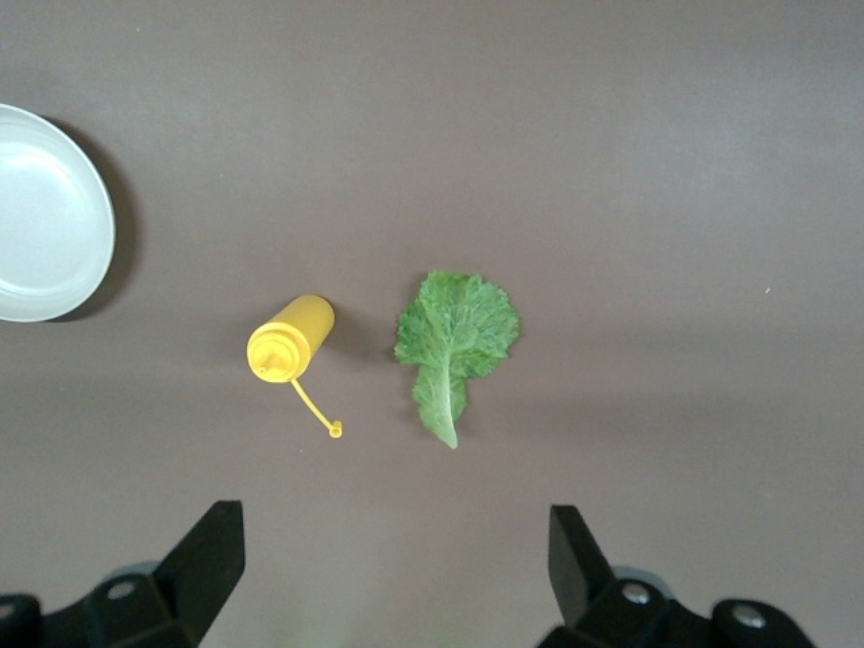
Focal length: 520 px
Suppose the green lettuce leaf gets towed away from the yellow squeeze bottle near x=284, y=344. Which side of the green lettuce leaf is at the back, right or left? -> left
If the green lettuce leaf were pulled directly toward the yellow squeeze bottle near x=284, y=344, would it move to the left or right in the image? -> left
